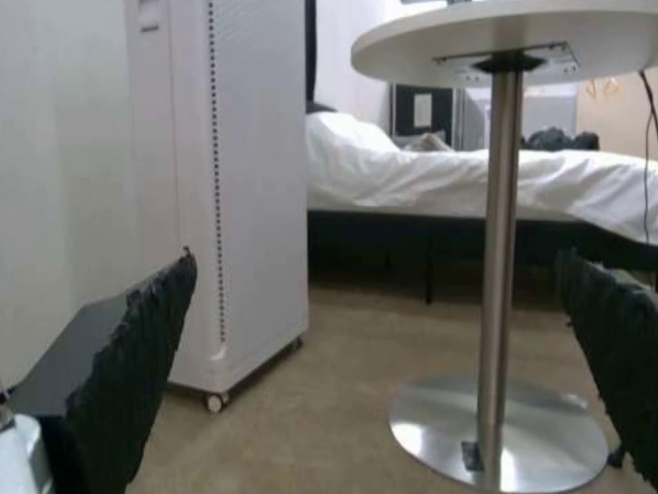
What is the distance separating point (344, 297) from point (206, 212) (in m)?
1.079

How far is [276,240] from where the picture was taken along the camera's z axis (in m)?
1.343

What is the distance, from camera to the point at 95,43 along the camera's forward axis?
140.6 cm

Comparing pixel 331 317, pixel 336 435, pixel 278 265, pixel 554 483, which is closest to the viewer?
pixel 554 483

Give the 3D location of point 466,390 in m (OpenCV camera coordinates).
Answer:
(0.394, 0.305, 1.228)

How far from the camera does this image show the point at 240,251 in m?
1.190

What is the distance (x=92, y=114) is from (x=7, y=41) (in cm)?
26.2

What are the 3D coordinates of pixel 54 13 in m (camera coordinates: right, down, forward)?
(-0.782, -0.500, 1.285)

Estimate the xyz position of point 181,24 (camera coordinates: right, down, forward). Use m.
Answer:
(-0.348, -0.394, 1.058)

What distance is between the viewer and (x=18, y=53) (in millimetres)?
1200

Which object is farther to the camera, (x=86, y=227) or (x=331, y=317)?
(x=331, y=317)

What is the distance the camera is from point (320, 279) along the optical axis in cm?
237.8

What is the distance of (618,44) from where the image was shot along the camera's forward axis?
844mm

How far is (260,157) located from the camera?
1243 mm

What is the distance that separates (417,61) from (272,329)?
0.719m

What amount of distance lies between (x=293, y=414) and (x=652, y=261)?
1.409 meters

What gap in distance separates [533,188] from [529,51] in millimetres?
955

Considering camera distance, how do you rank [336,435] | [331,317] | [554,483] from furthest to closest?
[331,317] > [336,435] > [554,483]

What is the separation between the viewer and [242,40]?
3.749 feet

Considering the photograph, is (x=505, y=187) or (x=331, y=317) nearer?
(x=505, y=187)

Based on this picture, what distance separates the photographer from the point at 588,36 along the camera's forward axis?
80.3 centimetres

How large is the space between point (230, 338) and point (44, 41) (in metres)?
0.818

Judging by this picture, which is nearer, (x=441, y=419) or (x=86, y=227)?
(x=441, y=419)
